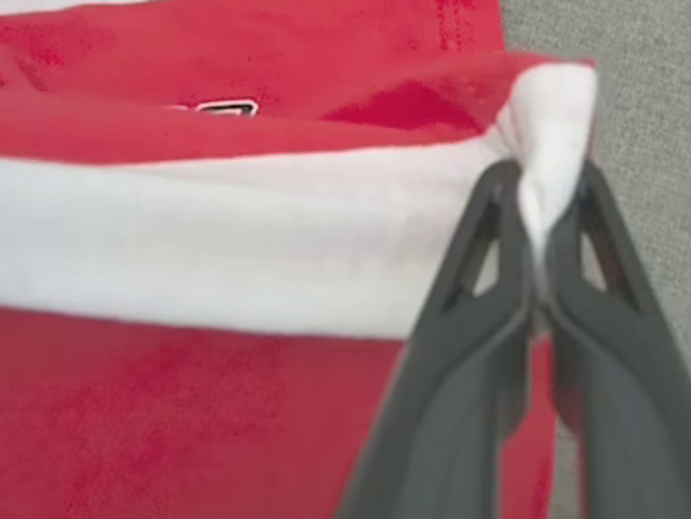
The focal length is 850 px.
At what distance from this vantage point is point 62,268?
149mm

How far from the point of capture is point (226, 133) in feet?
0.52

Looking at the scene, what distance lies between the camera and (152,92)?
9.70 inches

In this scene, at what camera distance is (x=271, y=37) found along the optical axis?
0.25 m

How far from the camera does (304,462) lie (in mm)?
206

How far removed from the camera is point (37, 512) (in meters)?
0.22

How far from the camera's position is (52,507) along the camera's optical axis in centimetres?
21.7

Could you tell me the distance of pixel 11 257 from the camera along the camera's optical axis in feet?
0.49

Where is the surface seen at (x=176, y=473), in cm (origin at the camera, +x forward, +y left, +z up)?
(21.3, 3.7, -4.7)

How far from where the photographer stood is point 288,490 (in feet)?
0.68
